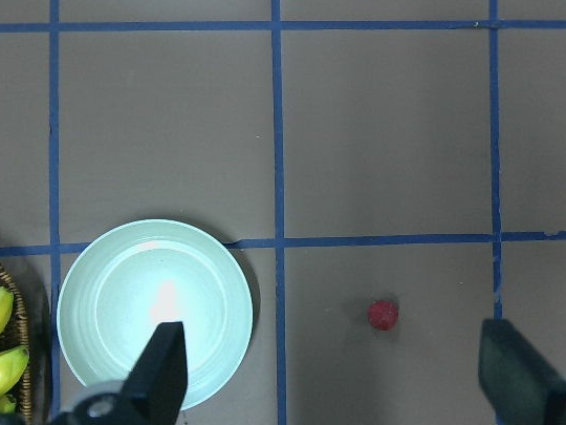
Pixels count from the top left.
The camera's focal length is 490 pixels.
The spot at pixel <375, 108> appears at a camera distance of 0.526 metres.
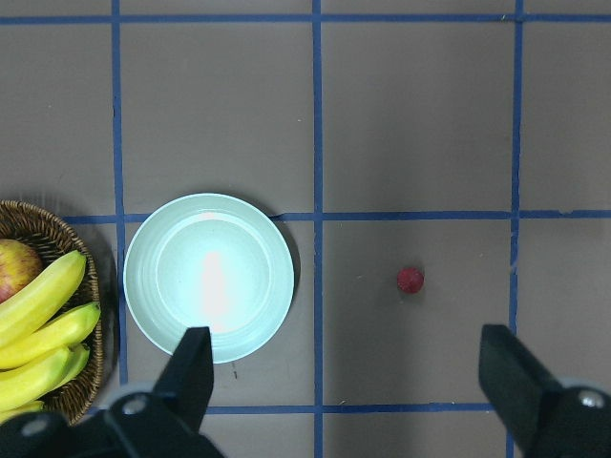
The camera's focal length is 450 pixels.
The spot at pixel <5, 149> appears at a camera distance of 0.523 metres.
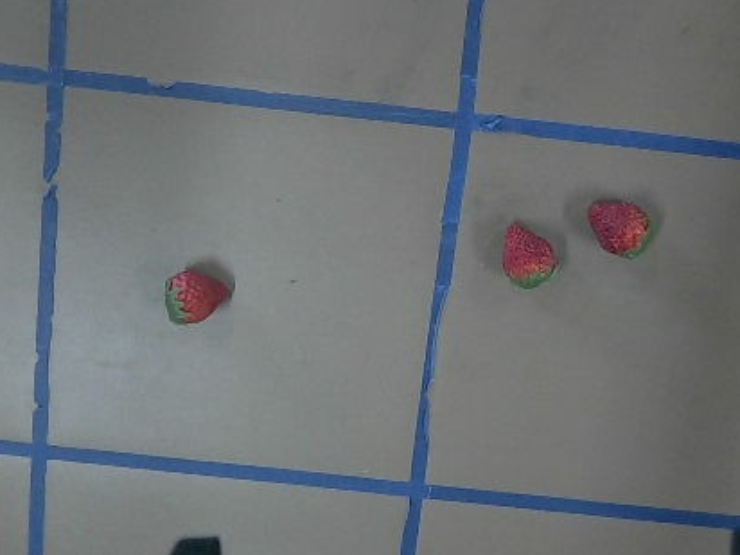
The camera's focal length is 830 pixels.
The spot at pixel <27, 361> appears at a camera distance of 0.531 metres.
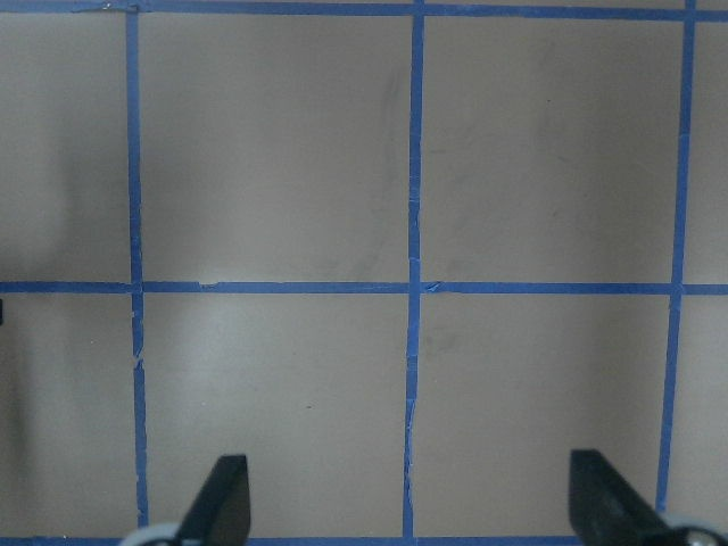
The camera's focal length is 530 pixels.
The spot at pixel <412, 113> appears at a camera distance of 0.455 metres.
